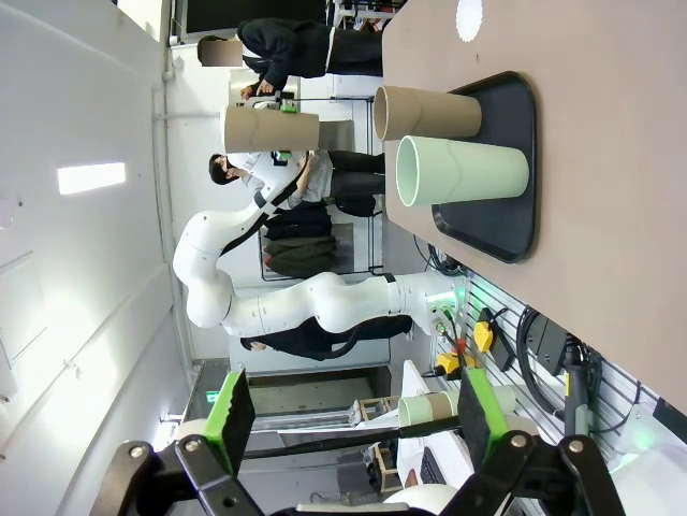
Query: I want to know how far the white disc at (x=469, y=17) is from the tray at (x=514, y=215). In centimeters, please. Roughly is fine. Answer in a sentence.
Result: A straight line from the white disc at (x=469, y=17) to the tray at (x=514, y=215) would be 34 cm long.
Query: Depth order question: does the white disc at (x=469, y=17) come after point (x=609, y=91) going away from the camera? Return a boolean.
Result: True
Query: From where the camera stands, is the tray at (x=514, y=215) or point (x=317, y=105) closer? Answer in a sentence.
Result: Between the tray at (x=514, y=215) and point (x=317, y=105), the lens is nearest to the tray at (x=514, y=215).
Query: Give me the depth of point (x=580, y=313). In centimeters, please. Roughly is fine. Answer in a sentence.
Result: In this image, the depth of point (x=580, y=313) is roughly 38 cm.
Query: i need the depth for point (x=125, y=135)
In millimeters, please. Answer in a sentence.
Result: Point (x=125, y=135) is at a depth of 3306 mm.
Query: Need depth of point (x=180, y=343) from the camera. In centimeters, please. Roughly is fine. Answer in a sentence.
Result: Point (x=180, y=343) is at a depth of 474 cm.
